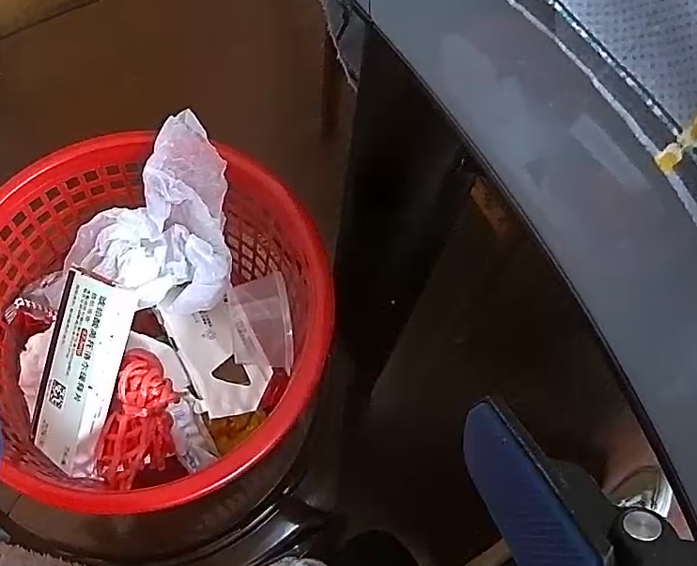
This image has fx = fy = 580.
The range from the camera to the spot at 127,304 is 10.1 inches.
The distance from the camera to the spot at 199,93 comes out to 40.8 inches.
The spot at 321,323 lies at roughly 10.0 inches from the camera.
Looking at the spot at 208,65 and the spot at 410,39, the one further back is the spot at 208,65.
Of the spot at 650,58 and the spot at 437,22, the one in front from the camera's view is the spot at 650,58.
